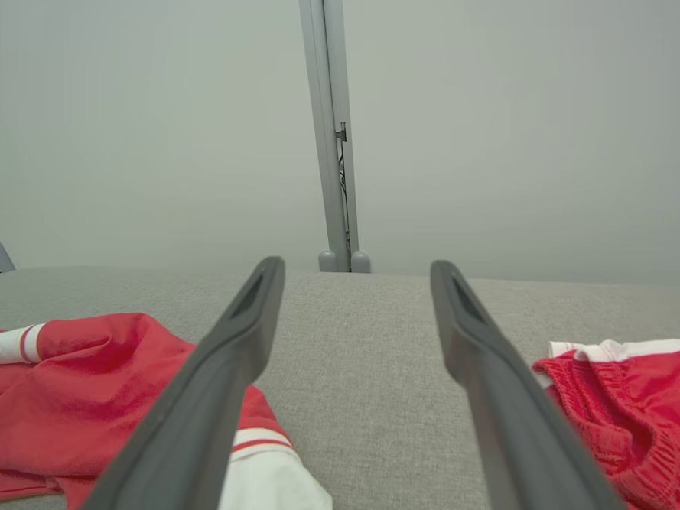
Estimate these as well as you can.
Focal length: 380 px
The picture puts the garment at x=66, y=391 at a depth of 262 mm.
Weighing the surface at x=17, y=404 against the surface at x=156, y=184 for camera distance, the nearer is the surface at x=17, y=404.
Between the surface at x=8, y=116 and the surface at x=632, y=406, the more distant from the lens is the surface at x=8, y=116.
